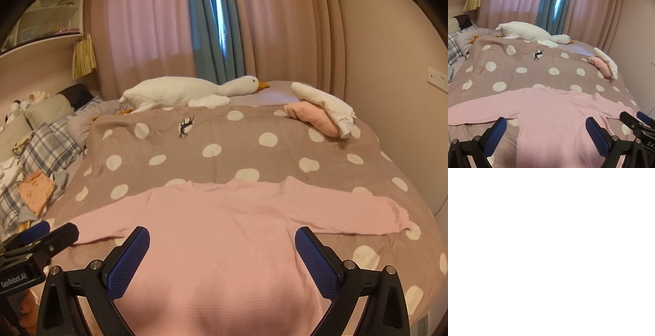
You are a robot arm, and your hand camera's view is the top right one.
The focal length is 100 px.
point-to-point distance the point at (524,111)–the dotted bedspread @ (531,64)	36.0 cm
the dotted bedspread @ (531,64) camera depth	59.7 cm
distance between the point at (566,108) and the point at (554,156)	20.3 cm
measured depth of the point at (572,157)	21.5 cm
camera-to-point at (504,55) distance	55.0 cm
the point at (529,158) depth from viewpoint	19.2 cm
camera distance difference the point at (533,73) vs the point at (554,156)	32.6 cm
